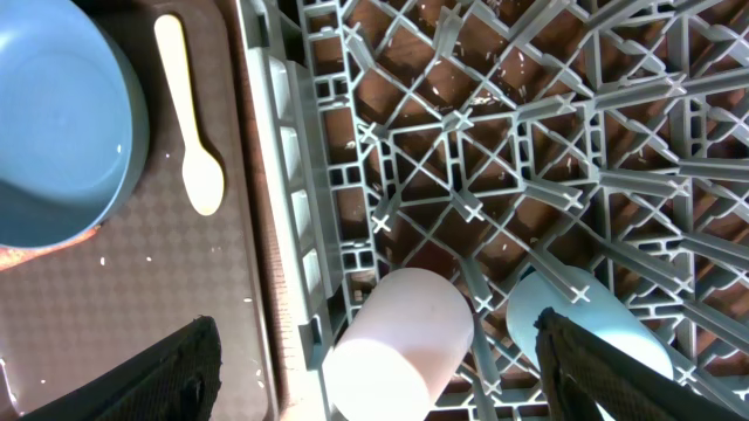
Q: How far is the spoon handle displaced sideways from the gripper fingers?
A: Left: 163 millimeters
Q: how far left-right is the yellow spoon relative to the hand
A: Left: 141 millimeters
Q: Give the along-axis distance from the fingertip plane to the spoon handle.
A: 258 millimeters
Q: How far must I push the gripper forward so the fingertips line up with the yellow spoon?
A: 225 millimeters
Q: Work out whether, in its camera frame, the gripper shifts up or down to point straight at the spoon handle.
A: Up
